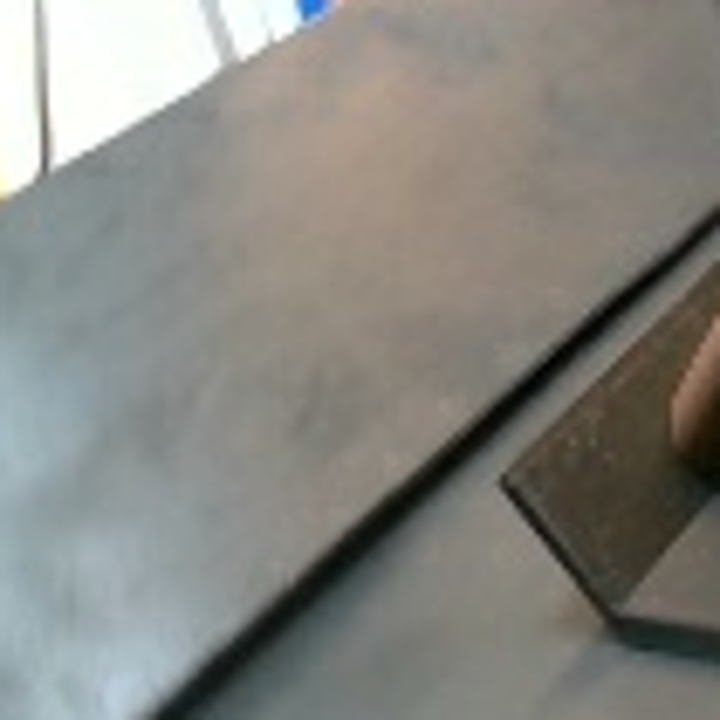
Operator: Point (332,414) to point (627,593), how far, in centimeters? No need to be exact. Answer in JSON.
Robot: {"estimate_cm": 18}
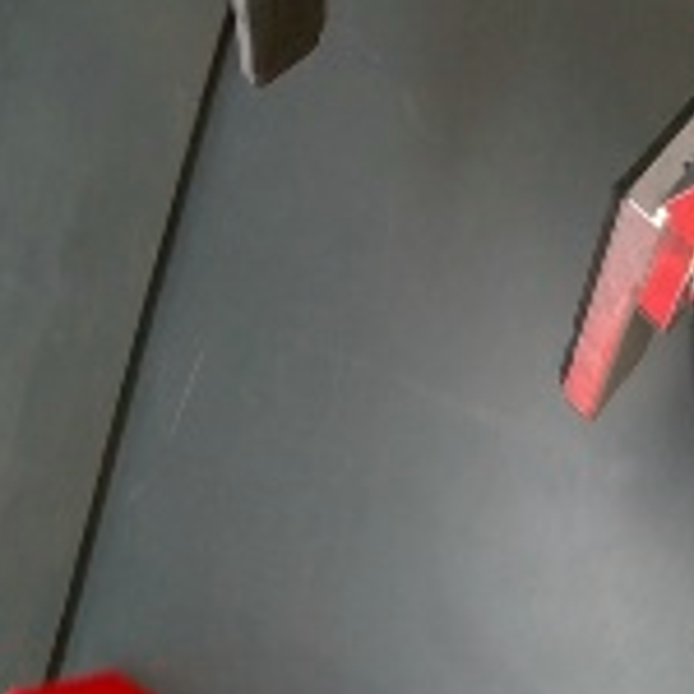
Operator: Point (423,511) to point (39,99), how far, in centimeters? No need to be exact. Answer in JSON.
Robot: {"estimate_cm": 19}
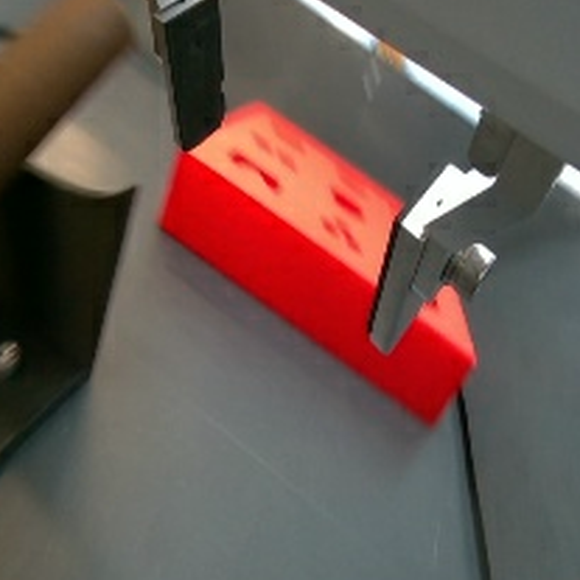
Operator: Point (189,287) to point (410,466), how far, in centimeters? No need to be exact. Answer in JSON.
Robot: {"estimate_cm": 16}
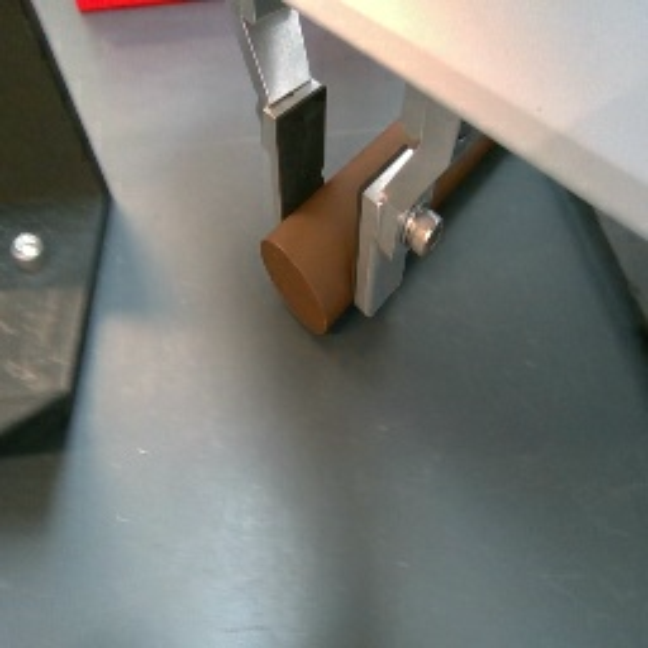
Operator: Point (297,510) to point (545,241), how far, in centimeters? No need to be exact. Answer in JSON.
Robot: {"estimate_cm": 13}
